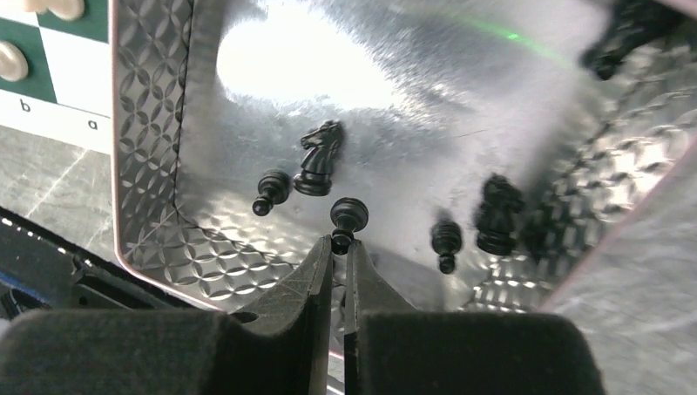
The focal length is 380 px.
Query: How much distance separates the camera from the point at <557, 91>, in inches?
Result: It's roughly 5.7 in from the lens.
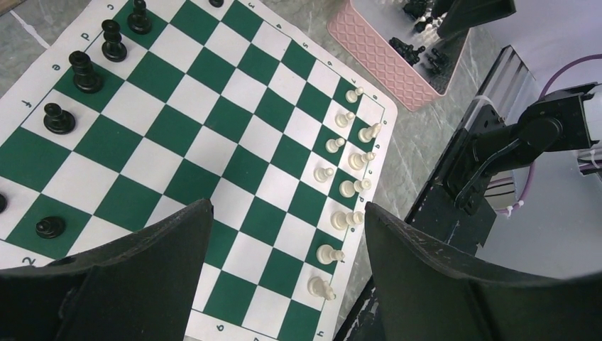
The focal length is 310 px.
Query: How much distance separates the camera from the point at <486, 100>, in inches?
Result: It's roughly 20.4 in from the lens.
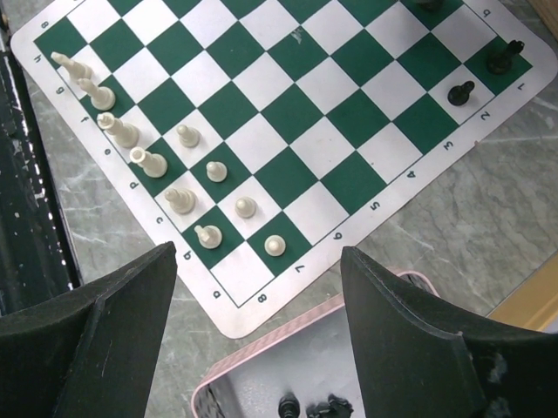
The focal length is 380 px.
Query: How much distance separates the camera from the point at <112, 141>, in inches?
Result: It's roughly 12.3 in from the lens.
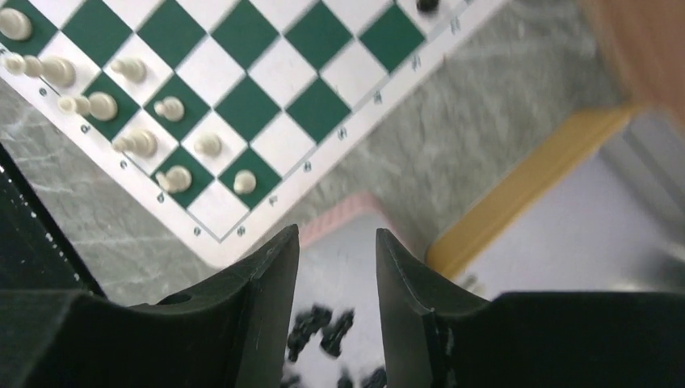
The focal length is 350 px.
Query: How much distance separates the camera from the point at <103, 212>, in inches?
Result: It's roughly 10.9 in from the lens.
